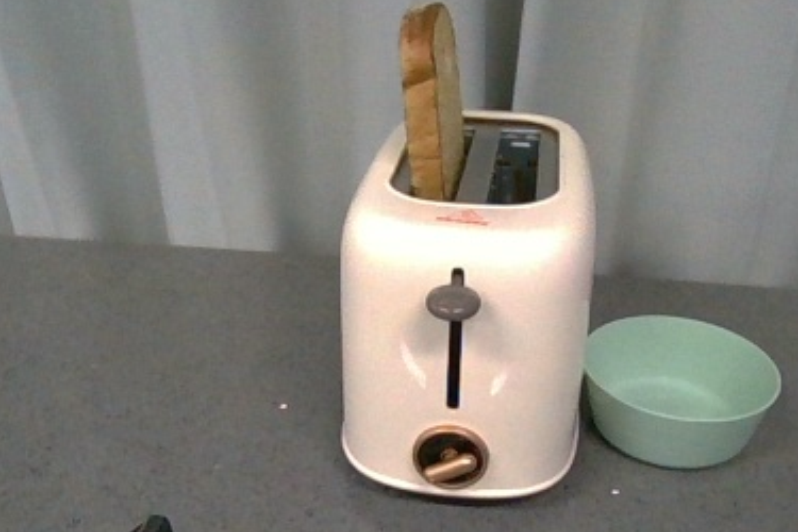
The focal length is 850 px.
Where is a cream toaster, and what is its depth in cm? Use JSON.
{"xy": [464, 292], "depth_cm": 37.4}
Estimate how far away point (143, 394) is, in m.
0.562
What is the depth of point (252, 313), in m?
0.664
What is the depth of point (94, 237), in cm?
77.7
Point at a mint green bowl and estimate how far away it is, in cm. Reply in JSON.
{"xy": [682, 392], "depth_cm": 56.5}
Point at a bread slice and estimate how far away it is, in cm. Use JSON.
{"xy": [430, 90], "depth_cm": 41.1}
